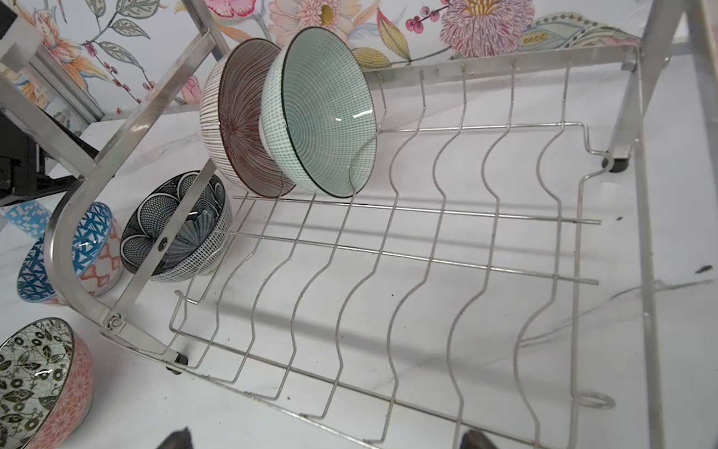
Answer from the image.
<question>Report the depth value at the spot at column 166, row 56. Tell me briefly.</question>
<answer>I'd estimate 56.3 cm.</answer>
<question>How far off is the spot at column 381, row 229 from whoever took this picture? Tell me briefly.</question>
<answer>32.7 cm, roughly.</answer>
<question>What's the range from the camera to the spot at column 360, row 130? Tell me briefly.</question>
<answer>About 31.5 cm from the camera.</answer>
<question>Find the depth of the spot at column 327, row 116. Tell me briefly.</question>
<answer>Around 31.0 cm.</answer>
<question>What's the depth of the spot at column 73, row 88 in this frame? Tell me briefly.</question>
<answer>65.9 cm or so.</answer>
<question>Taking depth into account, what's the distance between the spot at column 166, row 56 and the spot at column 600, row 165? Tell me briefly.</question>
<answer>Straight line: 59.0 cm.</answer>
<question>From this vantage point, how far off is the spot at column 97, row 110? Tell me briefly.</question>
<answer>It's 70.0 cm away.</answer>
